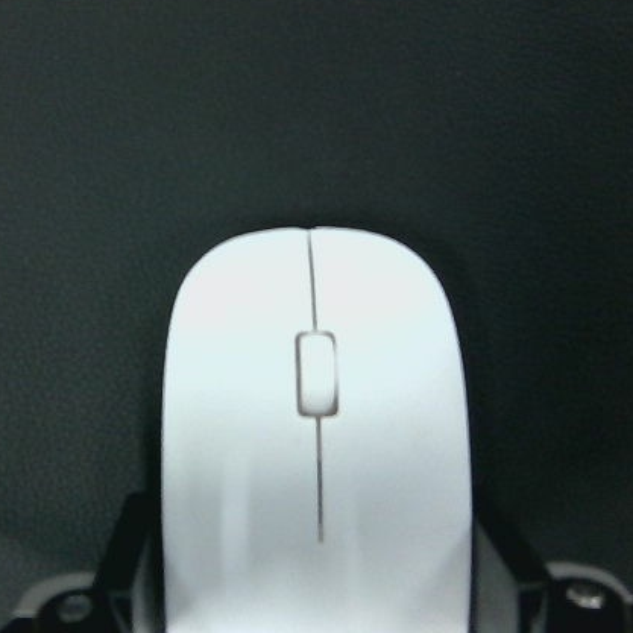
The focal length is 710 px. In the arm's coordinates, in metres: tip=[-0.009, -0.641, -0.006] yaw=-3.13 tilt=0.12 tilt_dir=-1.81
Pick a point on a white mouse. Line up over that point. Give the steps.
White mouse: at (314, 437)
Spot straight below the gripper: (305, 522)
Offset right in the image ≈ -0.001 m
Offset up in the image ≈ 0.026 m
Image right, in the arm's axes = (cos(yaw), sin(yaw)) = (cos(-3.13), sin(-3.13)) = (-1.000, -0.012)
Image up, in the arm's axes = (-sin(yaw), cos(yaw)) = (0.012, -1.000)
Move = offset right × image right + offset up × image up = -0.001 × (-1.000, -0.012) + 0.026 × (0.012, -1.000) = (0.001, -0.026) m
Goal = tip + move = (-0.009, -0.641) + (0.001, -0.026) = (-0.008, -0.667) m
Distance to move = √(0.001² + (-0.026)²) = 0.026 m
Lined up before the move (within 0.02 m)? 0.026 ≥ 0.02, so no
